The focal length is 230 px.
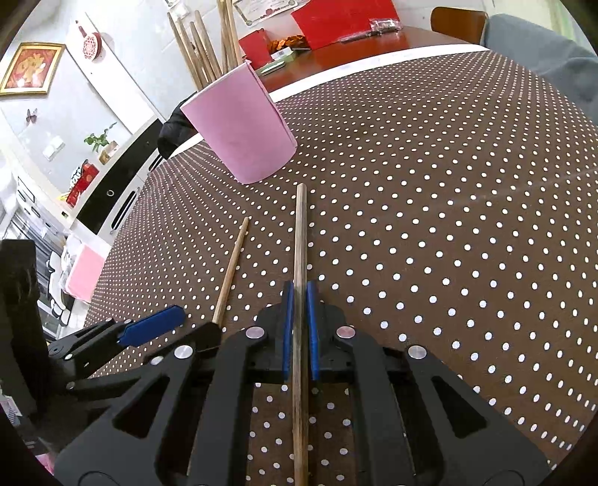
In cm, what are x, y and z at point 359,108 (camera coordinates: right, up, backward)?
(6.7, 13.8, -22.9)

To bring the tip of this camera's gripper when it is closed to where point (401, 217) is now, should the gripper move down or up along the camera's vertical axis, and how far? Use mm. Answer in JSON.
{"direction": "up", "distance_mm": 44}

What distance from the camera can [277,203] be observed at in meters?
0.189

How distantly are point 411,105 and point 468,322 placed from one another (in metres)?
0.208

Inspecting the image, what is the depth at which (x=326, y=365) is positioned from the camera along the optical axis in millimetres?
64

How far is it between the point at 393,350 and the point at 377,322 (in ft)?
0.105

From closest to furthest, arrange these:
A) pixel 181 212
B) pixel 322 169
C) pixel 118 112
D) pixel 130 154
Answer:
pixel 322 169
pixel 181 212
pixel 130 154
pixel 118 112

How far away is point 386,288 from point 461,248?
0.047 metres

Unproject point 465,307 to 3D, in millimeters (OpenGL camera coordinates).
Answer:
(77, -36, -83)

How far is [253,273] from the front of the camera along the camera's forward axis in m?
0.157

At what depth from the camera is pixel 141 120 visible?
3.933 feet

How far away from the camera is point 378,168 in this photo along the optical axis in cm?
16.0

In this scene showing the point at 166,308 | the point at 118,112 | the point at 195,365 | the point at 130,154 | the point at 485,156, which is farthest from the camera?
the point at 118,112

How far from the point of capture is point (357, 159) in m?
0.177

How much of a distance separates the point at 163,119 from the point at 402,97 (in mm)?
1567

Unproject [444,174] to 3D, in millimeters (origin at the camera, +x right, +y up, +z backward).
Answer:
(97, 38, -131)

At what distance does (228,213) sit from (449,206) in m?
0.187

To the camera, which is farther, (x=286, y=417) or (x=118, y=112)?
(x=118, y=112)

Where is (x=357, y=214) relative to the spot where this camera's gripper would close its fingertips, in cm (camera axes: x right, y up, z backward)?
(3.6, 4.7, -1.7)

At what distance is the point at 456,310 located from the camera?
0.279ft

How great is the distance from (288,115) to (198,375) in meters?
0.324

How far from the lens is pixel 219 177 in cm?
27.9

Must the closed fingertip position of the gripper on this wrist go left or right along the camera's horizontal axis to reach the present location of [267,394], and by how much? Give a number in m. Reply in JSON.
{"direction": "left", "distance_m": 0.019}

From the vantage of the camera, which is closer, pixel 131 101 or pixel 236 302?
pixel 236 302

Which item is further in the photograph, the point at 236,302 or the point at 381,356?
the point at 236,302

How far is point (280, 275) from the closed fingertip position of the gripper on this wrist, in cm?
2.2

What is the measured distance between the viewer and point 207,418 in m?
0.039
